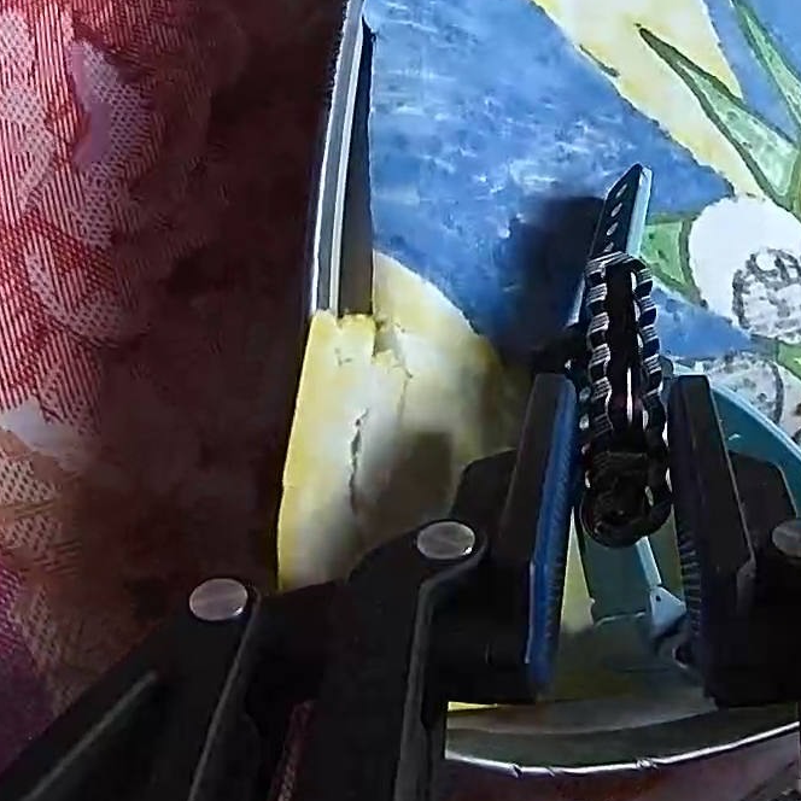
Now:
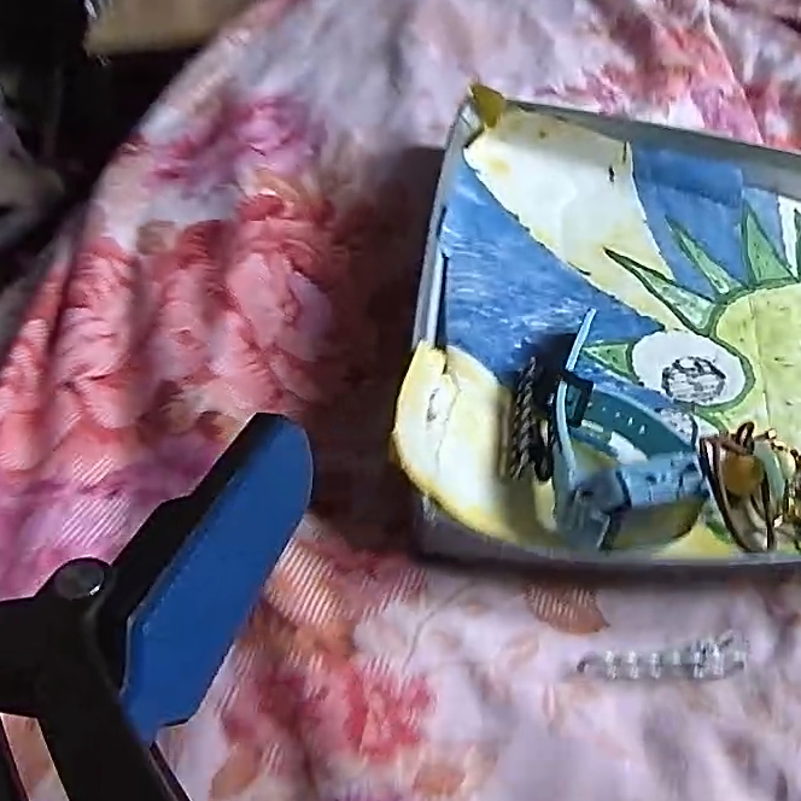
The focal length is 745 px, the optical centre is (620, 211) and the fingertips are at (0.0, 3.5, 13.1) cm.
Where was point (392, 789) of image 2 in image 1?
out of view
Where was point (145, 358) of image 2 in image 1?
out of view
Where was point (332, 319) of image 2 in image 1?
[144, 143]
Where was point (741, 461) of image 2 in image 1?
out of view
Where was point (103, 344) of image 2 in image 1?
out of view
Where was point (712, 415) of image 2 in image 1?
out of view
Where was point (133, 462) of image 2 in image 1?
out of view
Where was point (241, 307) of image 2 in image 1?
out of view
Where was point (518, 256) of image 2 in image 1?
[501, 31]
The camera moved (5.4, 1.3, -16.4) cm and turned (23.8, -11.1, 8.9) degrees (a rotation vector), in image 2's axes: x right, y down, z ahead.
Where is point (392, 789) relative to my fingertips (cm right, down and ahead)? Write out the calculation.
Same point in image 1: out of view, so can't triangulate
Estimated depth ≈ 15.0 cm
Right of the camera ≈ -6.2 cm
Down from the camera ≈ 15.7 cm
Offset = (right, down, depth) - fingertips = (-6.2, 15.7, 15.0) - (0.0, 3.5, 13.1) = (-6.2, 12.2, 1.9) cm
Between the fingers? no
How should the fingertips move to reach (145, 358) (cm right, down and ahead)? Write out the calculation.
Same point in image 1: out of view, so can't triangulate
Estimated depth ≈ 26.1 cm
Right of the camera ≈ -19.8 cm
Down from the camera ≈ 6.2 cm
Offset = (right, down, depth) - fingertips = (-19.8, 6.2, 26.1) - (0.0, 3.5, 13.1) = (-19.8, 2.7, 13.0) cm
Between the fingers? no
